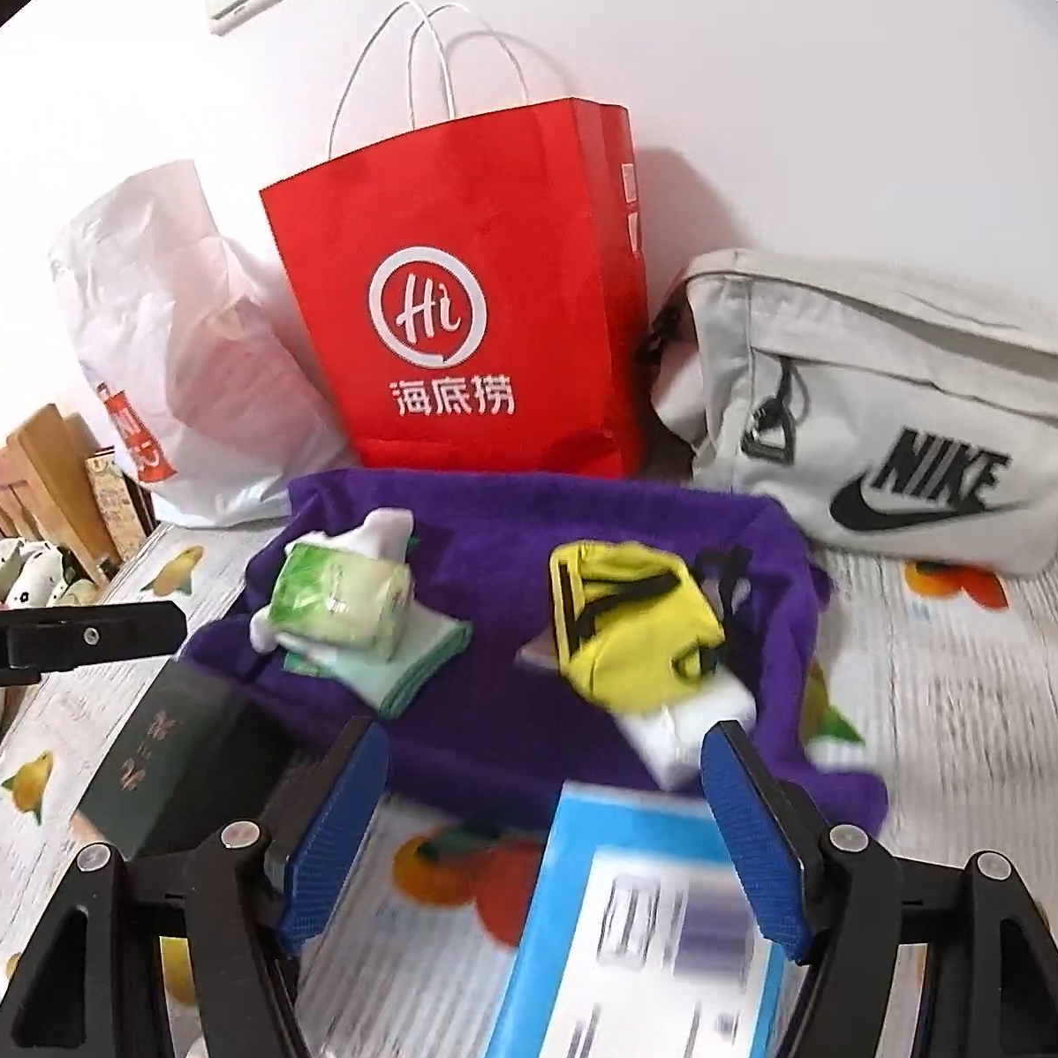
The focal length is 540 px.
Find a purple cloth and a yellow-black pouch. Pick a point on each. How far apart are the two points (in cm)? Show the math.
Purple cloth: at (491, 740), depth ≈ 26.6 cm
Yellow-black pouch: at (638, 637), depth ≈ 21.9 cm
Gap in the image plane ≈ 8.7 cm
Depth gap = 26.6 - 21.9 = 4.7 cm
Distance = sqrt(gap in the image plane^2 + depth gap^2) = sqrt(8.7^2 + 4.7^2) = 9.9 cm
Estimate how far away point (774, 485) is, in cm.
30.9
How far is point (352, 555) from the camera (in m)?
0.300
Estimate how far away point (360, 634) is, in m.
0.284
